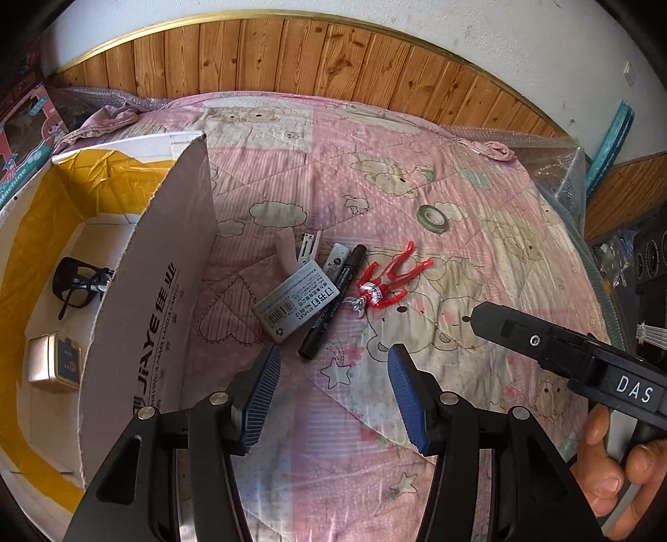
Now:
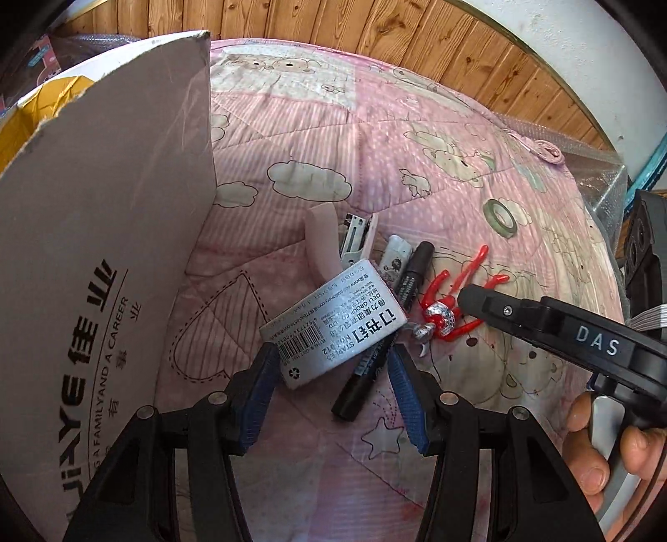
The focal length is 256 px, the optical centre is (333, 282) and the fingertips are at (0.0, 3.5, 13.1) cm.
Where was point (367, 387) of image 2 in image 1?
[319, 336]
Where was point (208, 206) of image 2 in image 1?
[213, 237]
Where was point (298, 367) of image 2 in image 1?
[282, 328]
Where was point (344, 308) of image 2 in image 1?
[304, 289]
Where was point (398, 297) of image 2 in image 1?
[337, 280]
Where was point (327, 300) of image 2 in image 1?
[293, 286]
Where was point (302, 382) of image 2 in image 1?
[284, 337]
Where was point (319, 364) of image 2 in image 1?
[294, 323]
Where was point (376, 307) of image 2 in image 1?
[322, 287]
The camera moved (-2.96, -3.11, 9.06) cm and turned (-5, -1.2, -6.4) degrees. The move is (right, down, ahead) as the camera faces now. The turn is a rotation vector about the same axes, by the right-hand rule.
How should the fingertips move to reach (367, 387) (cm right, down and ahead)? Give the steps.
Match in image 1: (319, 336)
Lens distortion: small
With the camera's turn undone = (319, 336) rotated by (5, 1.2, 6.4) degrees = (320, 311)
Disparity in y = 311 - 387 = -76 px
Pixels from centre = 311 - 282 = 29 px
Depth = (focal length × move down - pixels from centre × move ahead) / disparity = (256 × (-3.11) - 29 × 9.06) / (-76) = (-796.16 - 262.74) / (-76) = -1058.9 / (-76) = 13.9 cm
Right of the camera ≈ 2.0 cm
Down from the camera ≈ 6.1 cm
From the fingertips = (right, down, depth) - fingertips = (2.0, 6.1, 13.9) - (0.0, 3.5, 13.1) = (2.0, 2.6, 0.8) cm
Would closing now pinch that exact spot? no
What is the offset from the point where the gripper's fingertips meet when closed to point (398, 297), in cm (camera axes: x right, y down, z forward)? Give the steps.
Match in image 1: (337, 280)
Lens distortion: small
With the camera's turn undone = (337, 280) rotated by (5, 1.2, 6.4) degrees = (344, 258)
Disparity in x = 344 - 398 = -54 px
Pixels from centre = 344 - 333 = 11 px
Depth = (focal length × move right - pixels from centre × move ahead) / disparity = (256 × (-2.96) - 11 × 9.06) / (-54) = (-757.76 - 99.66) / (-54) = -857.42 / (-54) = 15.9 cm
Right of the camera ≈ 4.2 cm
Down from the camera ≈ 0.9 cm
From the fingertips = (right, down, depth) - fingertips = (4.2, 0.9, 15.9) - (0.0, 3.5, 13.1) = (4.2, -2.6, 2.8) cm
Would closing now pinch that exact spot? no
